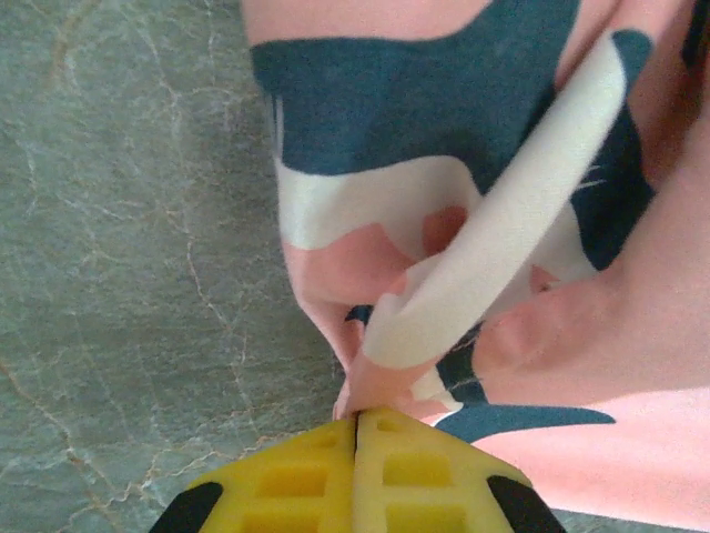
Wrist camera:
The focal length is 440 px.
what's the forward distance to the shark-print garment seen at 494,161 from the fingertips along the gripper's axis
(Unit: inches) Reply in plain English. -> Depth-wise, along the approach, the shark-print garment seen at 494,161 lies in front of the fingers by 0.6 inches.
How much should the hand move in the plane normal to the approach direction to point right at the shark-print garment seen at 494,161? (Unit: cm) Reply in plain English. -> The sideways and vertical offset from the gripper's axis to the shark-print garment seen at 494,161 is 2.6 centimeters right and 5.4 centimeters up.
